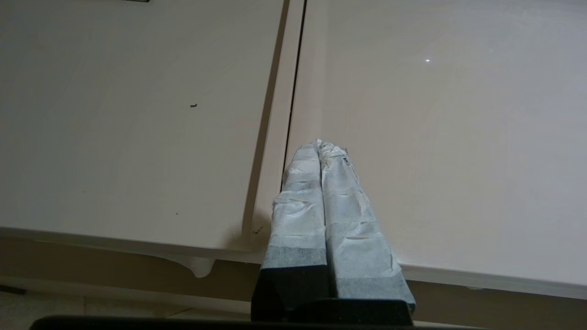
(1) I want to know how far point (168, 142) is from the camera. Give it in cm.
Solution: 22.6 cm
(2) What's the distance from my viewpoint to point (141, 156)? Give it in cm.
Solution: 22.0 cm
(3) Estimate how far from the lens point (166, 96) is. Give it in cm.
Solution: 24.6 cm
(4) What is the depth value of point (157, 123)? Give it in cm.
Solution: 23.3 cm
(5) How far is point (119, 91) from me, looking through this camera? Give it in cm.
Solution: 24.8 cm
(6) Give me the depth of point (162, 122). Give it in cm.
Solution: 23.4 cm
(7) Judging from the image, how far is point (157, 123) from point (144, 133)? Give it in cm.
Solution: 1.2 cm
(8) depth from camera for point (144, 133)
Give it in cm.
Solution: 22.9 cm
